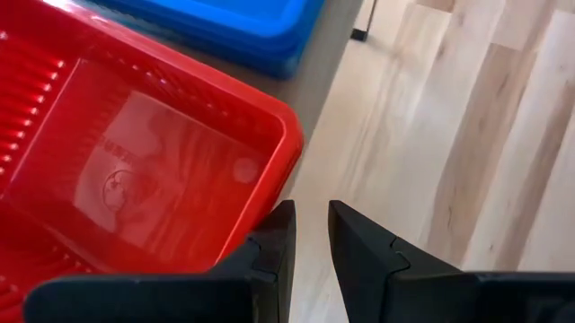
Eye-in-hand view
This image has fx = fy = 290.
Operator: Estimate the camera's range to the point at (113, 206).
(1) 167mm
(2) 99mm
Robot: 1
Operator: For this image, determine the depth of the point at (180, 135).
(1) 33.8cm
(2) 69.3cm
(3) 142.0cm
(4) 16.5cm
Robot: 4
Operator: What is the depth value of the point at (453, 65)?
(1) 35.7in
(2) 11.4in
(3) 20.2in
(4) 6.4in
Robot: 2
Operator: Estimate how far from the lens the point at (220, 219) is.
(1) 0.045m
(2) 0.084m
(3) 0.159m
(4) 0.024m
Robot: 3
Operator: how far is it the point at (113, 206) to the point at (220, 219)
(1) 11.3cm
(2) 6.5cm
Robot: 2
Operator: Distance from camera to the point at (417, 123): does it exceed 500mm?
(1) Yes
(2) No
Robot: 2
